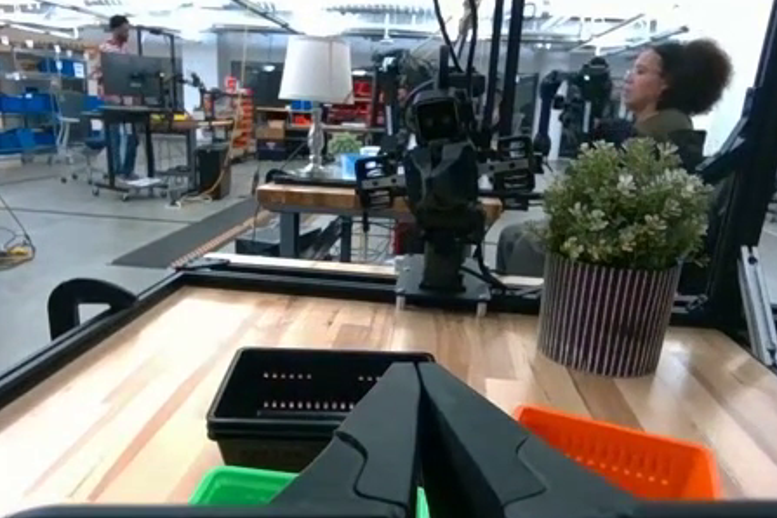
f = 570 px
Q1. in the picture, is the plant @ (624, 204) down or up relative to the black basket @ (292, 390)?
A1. Up

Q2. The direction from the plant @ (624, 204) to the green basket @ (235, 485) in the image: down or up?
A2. Down

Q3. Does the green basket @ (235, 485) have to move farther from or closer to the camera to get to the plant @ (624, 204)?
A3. Farther

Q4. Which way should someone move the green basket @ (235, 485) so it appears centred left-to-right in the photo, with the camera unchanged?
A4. Right

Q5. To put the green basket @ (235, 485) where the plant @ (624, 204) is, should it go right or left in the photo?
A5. Right

